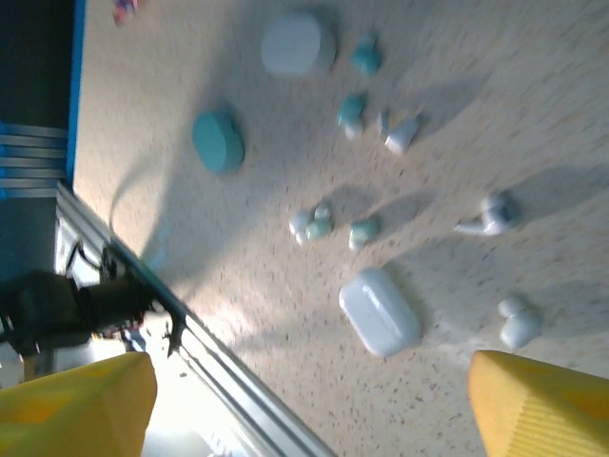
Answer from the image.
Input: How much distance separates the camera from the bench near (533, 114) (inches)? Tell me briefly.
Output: In this image, the depth of the bench near (533, 114) is roughly 7.8in.
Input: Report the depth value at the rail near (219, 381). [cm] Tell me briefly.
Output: The z-distance from the camera to the rail near (219, 381) is 40.9cm.
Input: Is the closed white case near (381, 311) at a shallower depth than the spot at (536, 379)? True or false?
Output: False
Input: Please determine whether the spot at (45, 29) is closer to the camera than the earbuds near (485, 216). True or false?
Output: False
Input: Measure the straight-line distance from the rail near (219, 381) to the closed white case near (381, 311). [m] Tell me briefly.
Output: The estimated distance from the closed white case near (381, 311) to the rail near (219, 381) is 0.245m.
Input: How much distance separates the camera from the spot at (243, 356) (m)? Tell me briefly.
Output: The spot at (243, 356) lies at roughly 0.378m from the camera.
